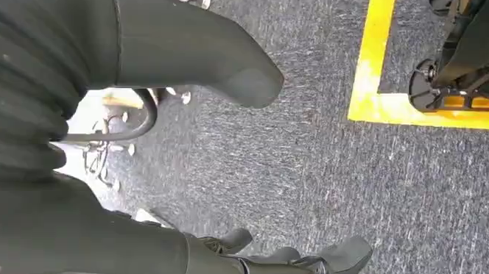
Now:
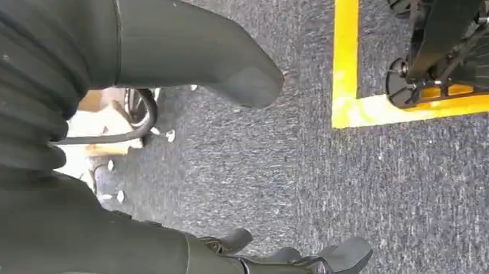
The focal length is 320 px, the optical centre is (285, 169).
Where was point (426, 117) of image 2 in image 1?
[445, 125]
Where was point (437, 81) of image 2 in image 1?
[463, 92]
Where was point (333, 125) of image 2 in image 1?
[349, 117]
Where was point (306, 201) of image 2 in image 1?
[310, 187]
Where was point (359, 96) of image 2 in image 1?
[380, 90]
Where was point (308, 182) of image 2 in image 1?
[314, 169]
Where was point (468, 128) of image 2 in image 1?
[485, 144]
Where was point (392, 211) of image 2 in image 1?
[392, 213]
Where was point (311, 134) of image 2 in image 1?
[326, 121]
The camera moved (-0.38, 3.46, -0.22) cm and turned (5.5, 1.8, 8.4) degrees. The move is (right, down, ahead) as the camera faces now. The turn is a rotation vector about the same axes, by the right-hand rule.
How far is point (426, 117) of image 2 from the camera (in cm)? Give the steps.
Same point in image 1: (445, 125)
Lens distortion: small
Without the rotation = (445, 125) rotated by (-5.5, -1.8, -8.4) degrees = (425, 135)
Disparity in y = 135 - 117 = 18 px
Pixels from centre = 135 - 169 = -34 px
Depth = (focal length * move down - pixels from centre * move ahead) / disparity = (320 * 3.46 - (-34) * (-0.22)) / 18 = (1107.2 - 7.48) / 18 = 1099.72 / 18 = 61.1 cm
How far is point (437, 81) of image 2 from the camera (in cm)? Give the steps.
Same point in image 1: (463, 92)
Lens distortion: small
Without the rotation = (463, 92) rotated by (-5.5, -1.8, -8.4) degrees = (436, 101)
Disparity in y = 101 - 81 = 20 px
Pixels from centre = 101 - 169 = -68 px
Depth = (focal length * move down - pixels from centre * move ahead) / disparity = (320 * 3.46 - (-68) * (-0.22)) / 20 = (1107.2 - 14.96) / 20 = 1092.24 / 20 = 54.6 cm
